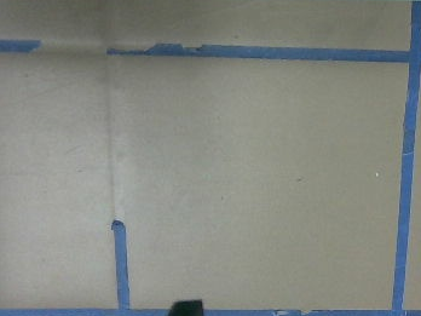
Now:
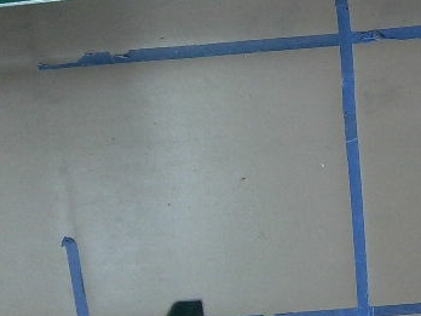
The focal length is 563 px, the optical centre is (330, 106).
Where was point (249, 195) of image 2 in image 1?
[302, 196]
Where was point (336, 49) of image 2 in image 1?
[406, 65]
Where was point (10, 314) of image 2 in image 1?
[49, 290]
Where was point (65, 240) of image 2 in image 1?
[115, 223]
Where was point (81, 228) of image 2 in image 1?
[132, 212]
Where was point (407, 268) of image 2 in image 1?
out of view
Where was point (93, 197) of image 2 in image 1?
[148, 185]
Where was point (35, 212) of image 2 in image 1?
[87, 194]
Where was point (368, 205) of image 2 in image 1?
[414, 216]
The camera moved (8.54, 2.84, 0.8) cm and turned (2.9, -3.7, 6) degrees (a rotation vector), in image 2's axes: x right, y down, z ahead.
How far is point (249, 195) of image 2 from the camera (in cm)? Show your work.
In image 1: (302, 196)
Lens distortion: small
Without the rotation = (302, 196) rotated by (-2.9, 3.7, -6) degrees = (349, 226)
Disparity in x = 349 - 249 = 100 px
Pixels from centre = 349 - 330 = 19 px
Depth = (focal length · move right - pixels from centre · move ahead) / disparity = (563 · 8.54 - 19 · 0.8) / 100 = (4808.02 - 15.2) / 100 = 4792.82 / 100 = 47.9 cm
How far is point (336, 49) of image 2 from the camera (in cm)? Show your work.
In image 1: (406, 65)
Lens distortion: small
Without the rotation = (406, 65) rotated by (-2.9, 3.7, -6) degrees = (440, 84)
Disparity in x = 440 - 336 = 104 px
Pixels from centre = 440 - 330 = 110 px
Depth = (focal length · move right - pixels from centre · move ahead) / disparity = (563 · 8.54 - 110 · 0.8) / 104 = (4808.02 - 88) / 104 = 4720.02 / 104 = 45.4 cm
